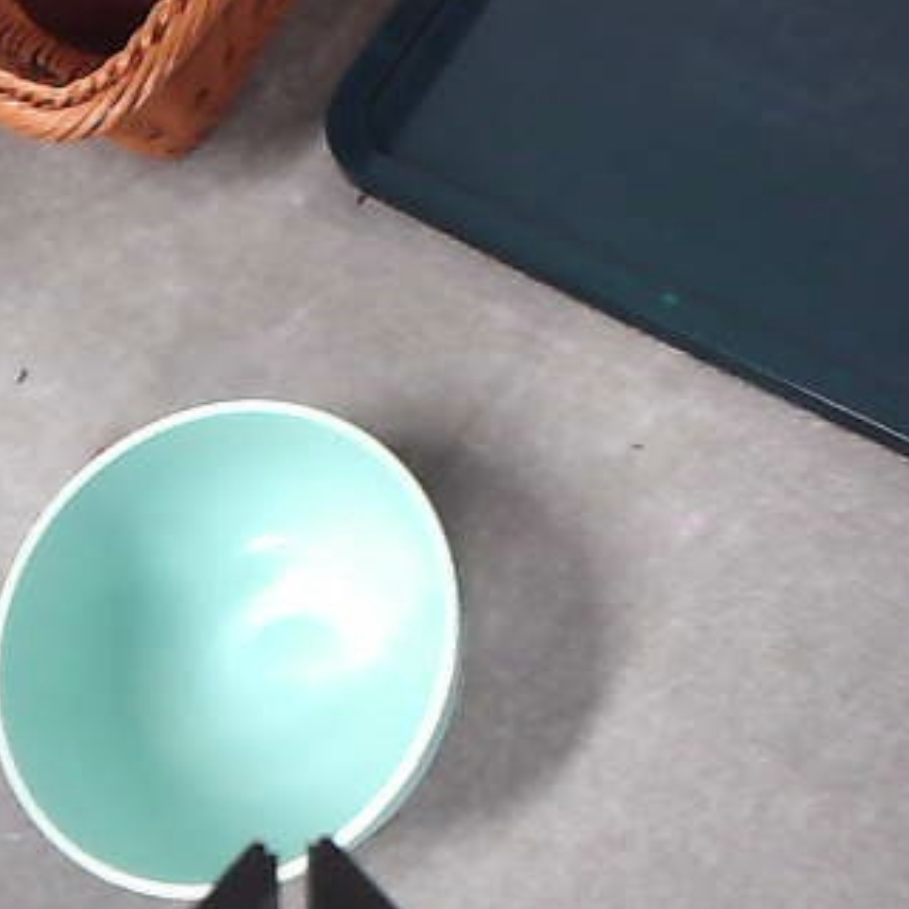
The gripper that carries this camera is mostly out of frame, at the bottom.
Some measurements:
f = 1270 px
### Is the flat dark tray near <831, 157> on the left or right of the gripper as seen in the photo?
Easy: right.

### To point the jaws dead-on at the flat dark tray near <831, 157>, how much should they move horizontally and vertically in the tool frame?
Move 141 millimeters to the right and 53 millimeters up.

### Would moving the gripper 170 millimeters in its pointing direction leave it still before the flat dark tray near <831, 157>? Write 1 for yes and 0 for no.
1

